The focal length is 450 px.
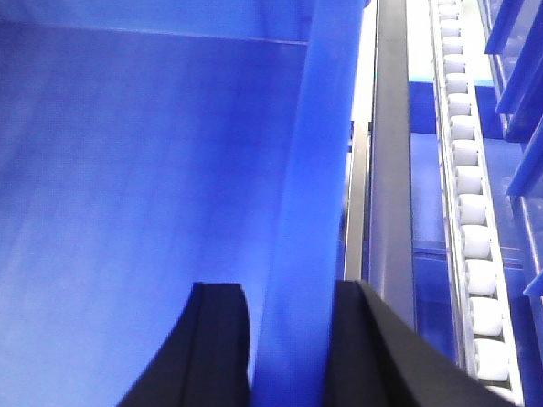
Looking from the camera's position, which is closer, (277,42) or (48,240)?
(48,240)

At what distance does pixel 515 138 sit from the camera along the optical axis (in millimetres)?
516

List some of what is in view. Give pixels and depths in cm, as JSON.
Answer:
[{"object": "dark metal rail", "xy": [391, 167], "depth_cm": 40.8}]

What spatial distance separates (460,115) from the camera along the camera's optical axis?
493 mm

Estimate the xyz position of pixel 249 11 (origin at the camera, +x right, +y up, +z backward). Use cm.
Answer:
(-1.5, 13.0, -30.4)

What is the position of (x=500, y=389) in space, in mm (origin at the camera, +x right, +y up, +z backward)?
(168, -136, -338)

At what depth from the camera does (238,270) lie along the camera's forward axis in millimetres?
266

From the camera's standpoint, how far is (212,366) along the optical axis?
3.20 inches

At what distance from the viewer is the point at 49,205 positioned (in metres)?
0.293

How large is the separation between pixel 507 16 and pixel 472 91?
0.312 feet

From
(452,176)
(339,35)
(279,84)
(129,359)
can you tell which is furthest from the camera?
(452,176)

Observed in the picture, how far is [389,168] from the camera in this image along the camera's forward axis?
0.407 m

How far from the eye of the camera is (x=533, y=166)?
41.8 cm

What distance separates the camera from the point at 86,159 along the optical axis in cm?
30.5

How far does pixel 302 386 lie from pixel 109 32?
12.93 inches

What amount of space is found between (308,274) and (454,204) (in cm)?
38.1

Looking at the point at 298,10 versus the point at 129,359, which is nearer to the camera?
the point at 129,359

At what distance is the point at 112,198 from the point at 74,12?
0.150m
